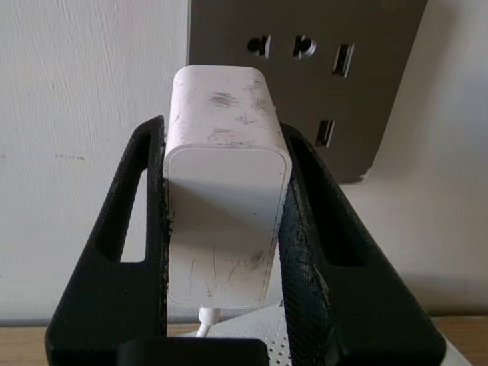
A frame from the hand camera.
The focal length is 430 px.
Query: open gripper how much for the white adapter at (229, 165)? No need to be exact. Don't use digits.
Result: three centimetres
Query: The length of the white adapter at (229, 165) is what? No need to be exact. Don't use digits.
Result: seven centimetres
